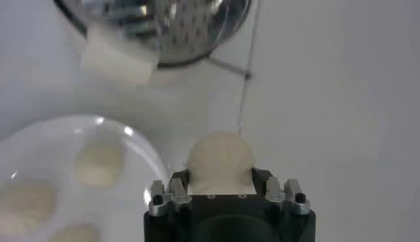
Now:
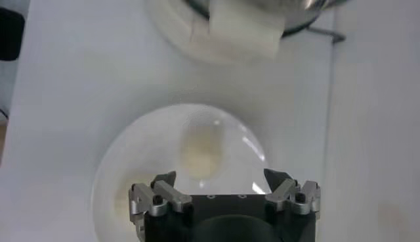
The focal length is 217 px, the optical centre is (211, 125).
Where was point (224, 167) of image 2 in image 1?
[121, 179]
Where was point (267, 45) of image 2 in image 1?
[138, 74]
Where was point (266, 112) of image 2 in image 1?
[172, 131]
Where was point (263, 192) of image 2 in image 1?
hidden
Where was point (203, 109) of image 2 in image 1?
[104, 122]
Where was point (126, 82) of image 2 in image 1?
[24, 87]
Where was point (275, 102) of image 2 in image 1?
[181, 123]
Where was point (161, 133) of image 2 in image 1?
[55, 141]
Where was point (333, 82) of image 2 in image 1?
[238, 111]
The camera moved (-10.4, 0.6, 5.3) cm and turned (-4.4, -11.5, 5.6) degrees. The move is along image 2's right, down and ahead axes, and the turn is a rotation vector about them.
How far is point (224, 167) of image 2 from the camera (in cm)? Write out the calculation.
Match in image 1: (121, 179)
Lens distortion: small
With the camera's turn undone = (121, 179) rotated by (4.4, 11.5, -5.6) degrees = (174, 165)
Parallax in x = 174 - 224 = -50 px
Pixels from centre = 174 - 211 = -37 px
Depth = (focal length * move right - pixels from centre * move ahead) / parallax = (217 * (-10.4) - (-37) * 5.3) / (-50) = (-2256.8 - (-196.1)) / (-50) = -2060.7 / (-50) = 41.2 cm
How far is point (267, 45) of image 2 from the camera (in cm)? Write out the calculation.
Match in image 1: (138, 74)
Lens distortion: small
With the camera's turn undone = (138, 74) rotated by (4.4, 11.5, -5.6) degrees = (178, 64)
Parallax in x = 178 - 267 = -89 px
Pixels from centre = 178 - 211 = -33 px
Depth = (focal length * move right - pixels from centre * move ahead) / parallax = (217 * (-10.4) - (-33) * 5.3) / (-89) = (-2256.8 - (-174.9)) / (-89) = -2081.9 / (-89) = 23.4 cm
